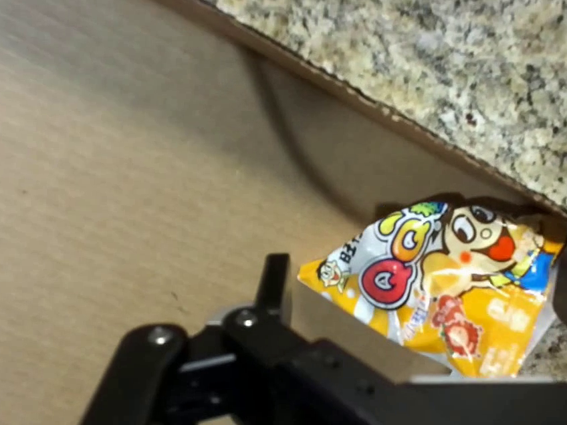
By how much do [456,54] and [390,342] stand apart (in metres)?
0.15

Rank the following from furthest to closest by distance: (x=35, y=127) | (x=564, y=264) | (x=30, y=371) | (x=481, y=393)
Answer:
(x=30, y=371), (x=35, y=127), (x=564, y=264), (x=481, y=393)

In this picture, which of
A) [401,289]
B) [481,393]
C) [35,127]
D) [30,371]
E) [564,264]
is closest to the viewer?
[481,393]

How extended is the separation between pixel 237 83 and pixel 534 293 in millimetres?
154

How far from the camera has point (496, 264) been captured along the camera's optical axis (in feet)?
0.65

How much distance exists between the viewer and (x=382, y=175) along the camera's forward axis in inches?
8.96

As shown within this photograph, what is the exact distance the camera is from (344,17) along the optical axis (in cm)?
20.7

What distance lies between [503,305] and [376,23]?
0.427 feet

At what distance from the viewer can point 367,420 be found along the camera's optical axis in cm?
7.5

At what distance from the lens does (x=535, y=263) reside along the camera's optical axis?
19.9cm

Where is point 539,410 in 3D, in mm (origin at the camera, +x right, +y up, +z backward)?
(46, -36, -83)

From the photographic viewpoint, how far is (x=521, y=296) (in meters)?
0.19

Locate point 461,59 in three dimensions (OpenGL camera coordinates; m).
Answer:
(0.079, 0.068, -0.212)

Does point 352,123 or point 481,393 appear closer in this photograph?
point 481,393

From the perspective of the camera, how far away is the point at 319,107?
0.715 ft

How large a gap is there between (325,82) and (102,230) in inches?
4.76

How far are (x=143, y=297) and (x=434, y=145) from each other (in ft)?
0.51

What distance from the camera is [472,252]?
19.9 centimetres

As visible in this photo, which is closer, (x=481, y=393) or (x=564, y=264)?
(x=481, y=393)

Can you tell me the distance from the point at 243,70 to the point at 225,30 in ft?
0.06

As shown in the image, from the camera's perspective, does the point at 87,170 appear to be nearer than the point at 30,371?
Yes

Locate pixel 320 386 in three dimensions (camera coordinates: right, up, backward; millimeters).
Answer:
(7, -30, -84)

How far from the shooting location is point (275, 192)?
0.23 meters
